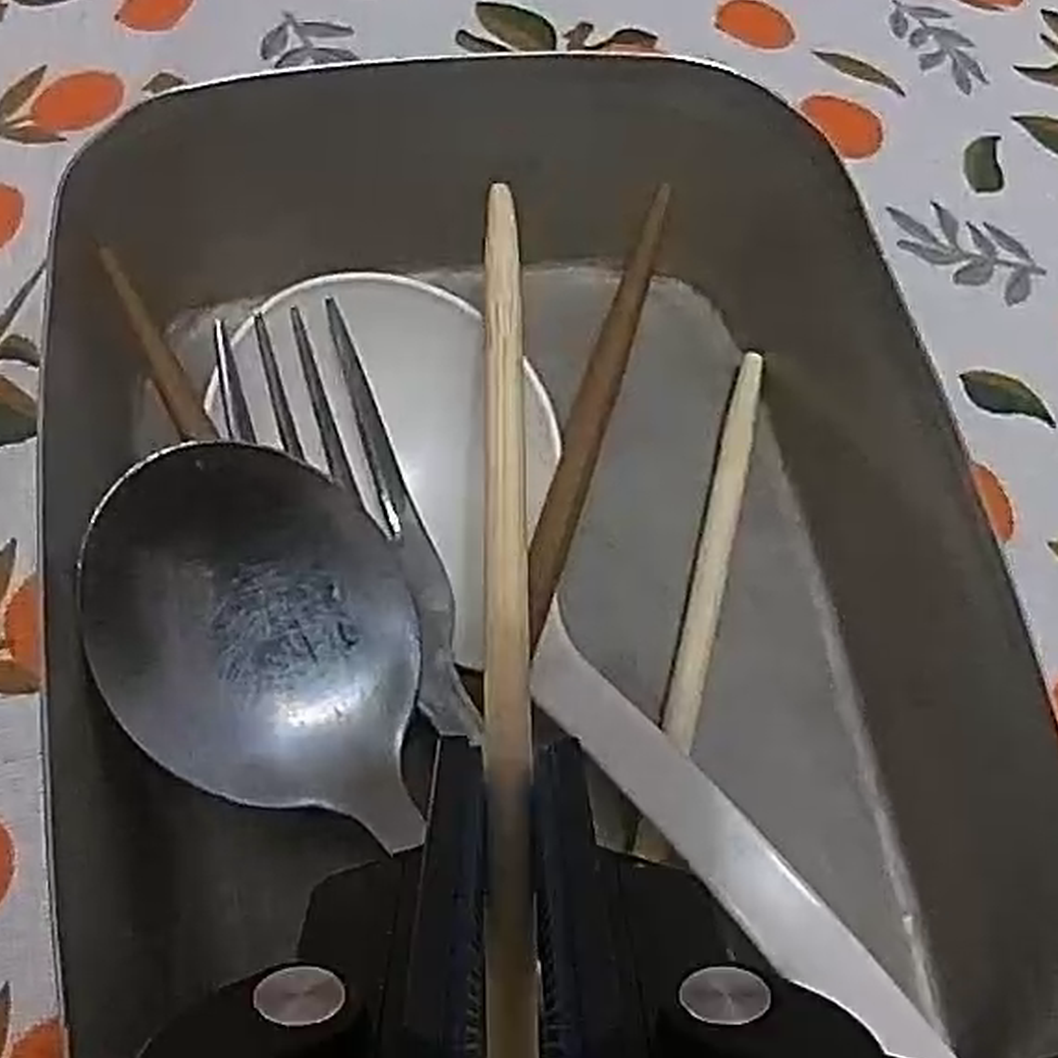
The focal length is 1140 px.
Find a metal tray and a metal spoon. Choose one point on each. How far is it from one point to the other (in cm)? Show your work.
Metal tray: pixel (877, 721), depth ≈ 18.1 cm
Metal spoon: pixel (249, 630), depth ≈ 13.8 cm
Gap across the image ≈ 9.6 cm
Depth gap = 18.1 - 13.8 = 4.3 cm
Straight-line distance = √(gap across the image² + depth gap²) = √(9.6² + 4.3²) = 10.5 cm
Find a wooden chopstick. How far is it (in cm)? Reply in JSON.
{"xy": [506, 647], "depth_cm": 14.1}
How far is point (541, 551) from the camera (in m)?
0.177
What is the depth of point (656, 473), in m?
0.201
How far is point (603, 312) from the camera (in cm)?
21.3
